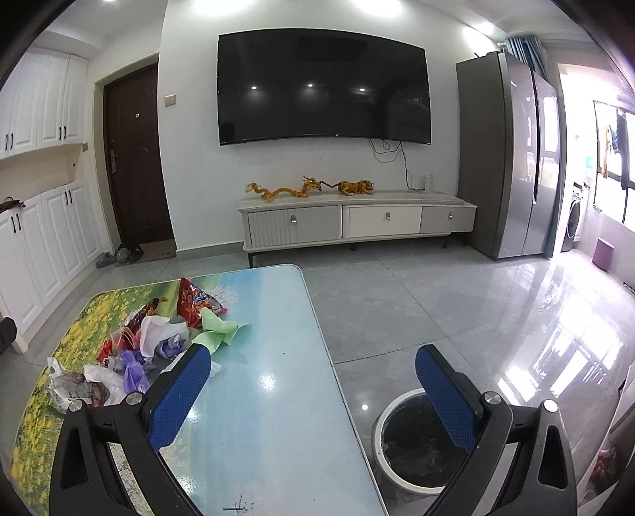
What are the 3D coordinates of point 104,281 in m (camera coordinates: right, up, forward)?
(-1.790, -0.042, 1.526)

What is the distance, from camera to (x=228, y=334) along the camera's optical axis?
1.078ft

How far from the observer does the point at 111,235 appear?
1.899 metres

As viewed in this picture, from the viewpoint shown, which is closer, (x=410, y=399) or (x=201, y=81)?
(x=410, y=399)

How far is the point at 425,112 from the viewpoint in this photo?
1.423 metres

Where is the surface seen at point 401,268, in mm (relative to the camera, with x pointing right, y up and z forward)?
(568, 56, 1516)

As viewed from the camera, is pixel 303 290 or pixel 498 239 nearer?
pixel 303 290

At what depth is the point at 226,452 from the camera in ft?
0.639

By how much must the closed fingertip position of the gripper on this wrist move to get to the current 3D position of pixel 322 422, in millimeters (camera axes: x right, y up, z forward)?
(8, -122, 103)

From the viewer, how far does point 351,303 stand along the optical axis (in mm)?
1211

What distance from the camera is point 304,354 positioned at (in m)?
0.324

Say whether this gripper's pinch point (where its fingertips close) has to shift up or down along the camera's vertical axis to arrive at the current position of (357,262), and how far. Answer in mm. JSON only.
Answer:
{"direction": "up", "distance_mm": 129}

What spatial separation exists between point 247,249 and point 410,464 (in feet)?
4.620

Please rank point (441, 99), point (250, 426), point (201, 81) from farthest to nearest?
point (441, 99) > point (201, 81) > point (250, 426)

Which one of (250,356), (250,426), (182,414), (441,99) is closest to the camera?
(182,414)

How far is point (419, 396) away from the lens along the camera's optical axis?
0.452 meters

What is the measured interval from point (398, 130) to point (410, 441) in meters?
1.845

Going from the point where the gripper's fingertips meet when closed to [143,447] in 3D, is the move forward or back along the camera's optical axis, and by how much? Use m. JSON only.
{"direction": "back", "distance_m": 0.088}

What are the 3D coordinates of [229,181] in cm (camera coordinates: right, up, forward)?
(-58.9, 66.5, 154.2)

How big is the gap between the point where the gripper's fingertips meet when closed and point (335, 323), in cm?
97.0

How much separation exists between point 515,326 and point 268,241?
153.1cm

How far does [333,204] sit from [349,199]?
10.8 centimetres

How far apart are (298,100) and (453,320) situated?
160.0cm

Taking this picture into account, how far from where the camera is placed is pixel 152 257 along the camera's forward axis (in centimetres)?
186.0

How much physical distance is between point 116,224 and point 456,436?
117.24 inches

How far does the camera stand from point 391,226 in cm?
161.5

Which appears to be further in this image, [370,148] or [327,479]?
[370,148]
